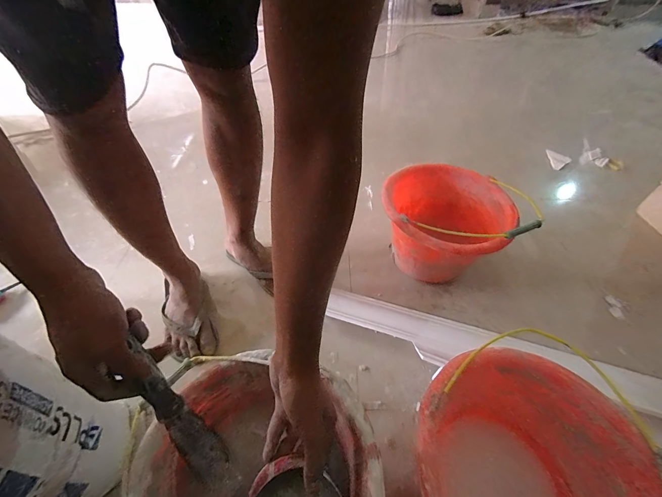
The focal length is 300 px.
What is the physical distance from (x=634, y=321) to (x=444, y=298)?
42.5 centimetres

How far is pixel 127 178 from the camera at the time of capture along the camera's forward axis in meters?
0.503

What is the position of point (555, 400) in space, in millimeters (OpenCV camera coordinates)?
(321, 217, 431)

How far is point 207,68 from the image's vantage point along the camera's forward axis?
478mm

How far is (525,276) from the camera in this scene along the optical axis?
31.78 inches

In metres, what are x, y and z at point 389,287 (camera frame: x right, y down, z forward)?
(0.147, 0.097, 0.758)

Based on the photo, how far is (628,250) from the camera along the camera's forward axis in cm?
89.7

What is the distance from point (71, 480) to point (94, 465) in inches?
1.61

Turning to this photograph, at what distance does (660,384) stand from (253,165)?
2.991 feet

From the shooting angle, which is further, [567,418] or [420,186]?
[420,186]

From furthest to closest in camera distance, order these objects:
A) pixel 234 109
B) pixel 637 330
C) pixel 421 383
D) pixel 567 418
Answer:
pixel 637 330 → pixel 421 383 → pixel 234 109 → pixel 567 418

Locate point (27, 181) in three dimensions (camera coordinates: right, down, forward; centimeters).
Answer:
(-27.8, -6.1, 27.5)

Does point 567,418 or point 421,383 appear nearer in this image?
point 567,418

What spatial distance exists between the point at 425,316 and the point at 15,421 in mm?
668

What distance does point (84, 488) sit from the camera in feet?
1.430

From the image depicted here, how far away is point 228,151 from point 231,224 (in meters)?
0.192

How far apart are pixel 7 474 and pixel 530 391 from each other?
0.655 m

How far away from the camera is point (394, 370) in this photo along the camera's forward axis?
615mm

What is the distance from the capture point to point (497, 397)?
0.477 metres

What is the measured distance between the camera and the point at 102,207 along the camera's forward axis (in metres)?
0.492

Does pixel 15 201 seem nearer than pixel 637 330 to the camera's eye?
Yes

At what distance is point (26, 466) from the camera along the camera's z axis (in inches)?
13.46

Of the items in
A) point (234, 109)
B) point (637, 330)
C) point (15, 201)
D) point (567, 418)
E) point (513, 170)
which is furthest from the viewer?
point (513, 170)
